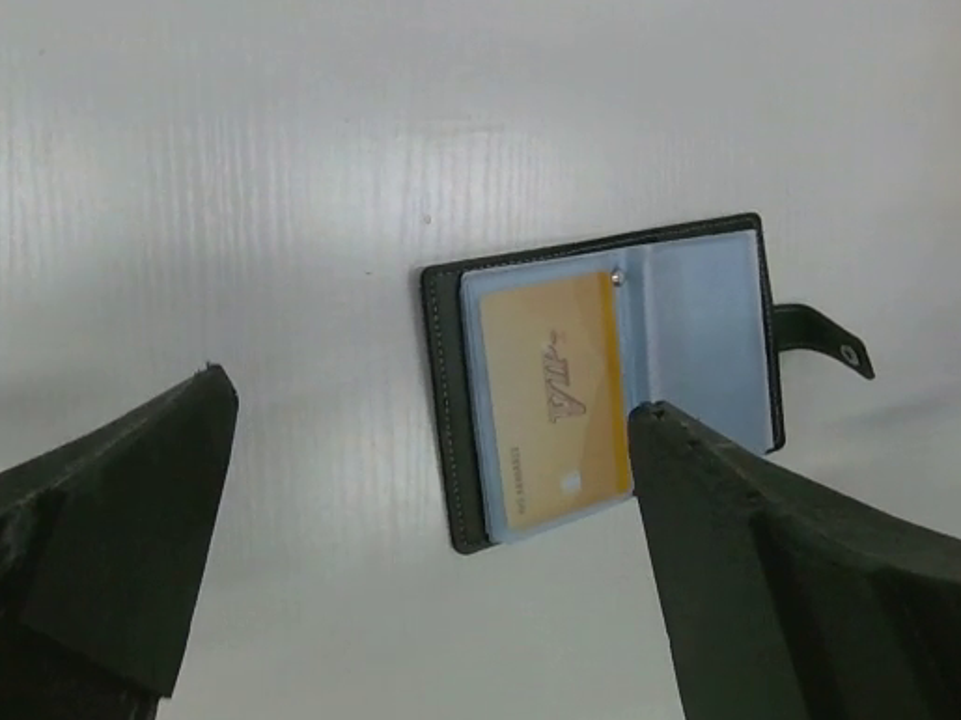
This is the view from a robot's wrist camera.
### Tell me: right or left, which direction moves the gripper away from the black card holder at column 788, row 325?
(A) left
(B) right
A

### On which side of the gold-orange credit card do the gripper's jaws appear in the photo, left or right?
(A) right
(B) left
B

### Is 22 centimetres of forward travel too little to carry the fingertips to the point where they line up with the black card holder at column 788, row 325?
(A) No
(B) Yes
A

